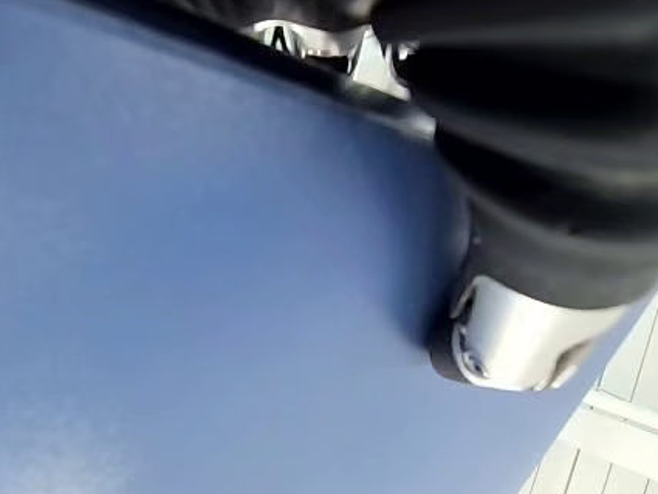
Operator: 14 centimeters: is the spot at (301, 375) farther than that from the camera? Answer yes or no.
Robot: No
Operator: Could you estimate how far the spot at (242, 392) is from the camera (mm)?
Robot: 84 millimeters
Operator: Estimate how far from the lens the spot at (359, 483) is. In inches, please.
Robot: 5 inches
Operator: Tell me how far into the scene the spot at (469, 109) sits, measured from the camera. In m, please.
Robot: 0.07 meters
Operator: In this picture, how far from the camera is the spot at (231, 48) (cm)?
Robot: 6 centimeters
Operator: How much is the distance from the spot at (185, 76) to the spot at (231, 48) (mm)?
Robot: 8 millimeters
